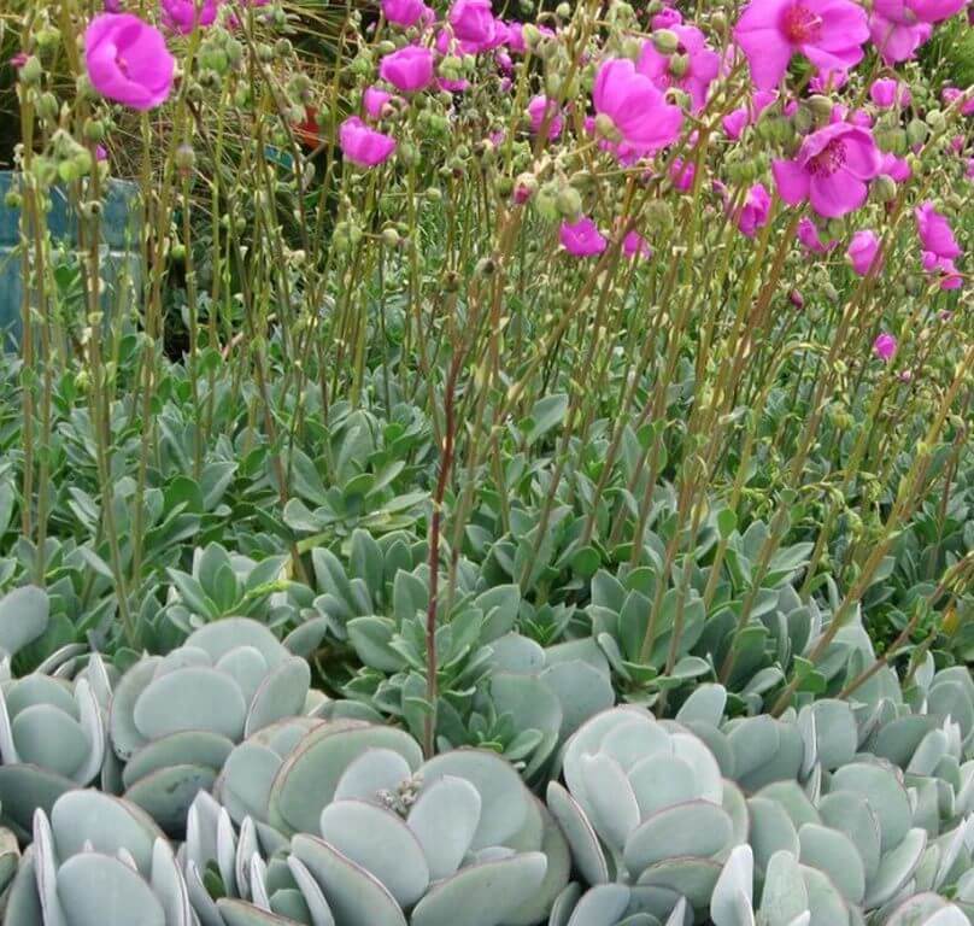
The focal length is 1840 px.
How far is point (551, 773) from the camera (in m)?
1.08
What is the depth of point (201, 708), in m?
1.03
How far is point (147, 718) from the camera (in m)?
1.02
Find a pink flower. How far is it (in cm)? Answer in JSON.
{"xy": [829, 170], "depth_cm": 95.1}
